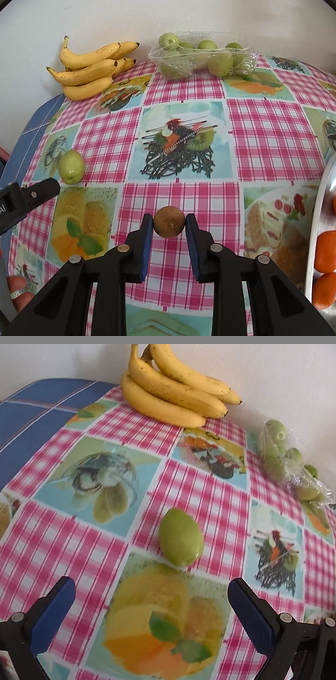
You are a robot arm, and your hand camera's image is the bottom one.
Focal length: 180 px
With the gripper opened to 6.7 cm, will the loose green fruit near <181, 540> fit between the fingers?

yes

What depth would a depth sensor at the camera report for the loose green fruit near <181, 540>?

about 14.6 cm

